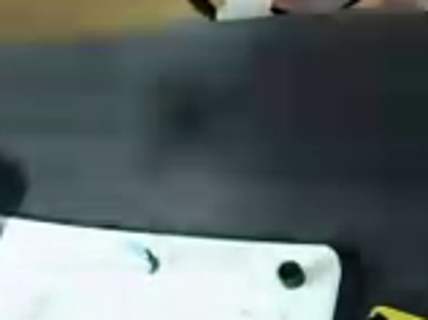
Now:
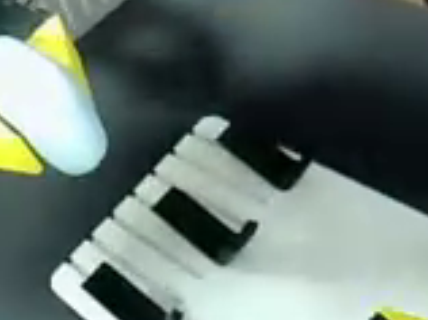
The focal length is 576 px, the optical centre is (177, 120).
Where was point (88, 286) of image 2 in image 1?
out of view
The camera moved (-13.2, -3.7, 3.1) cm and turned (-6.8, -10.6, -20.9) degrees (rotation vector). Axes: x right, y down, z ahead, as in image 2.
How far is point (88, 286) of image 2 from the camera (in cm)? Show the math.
Same point in image 1: out of view, so can't triangulate
Depth ~ 30.6 cm
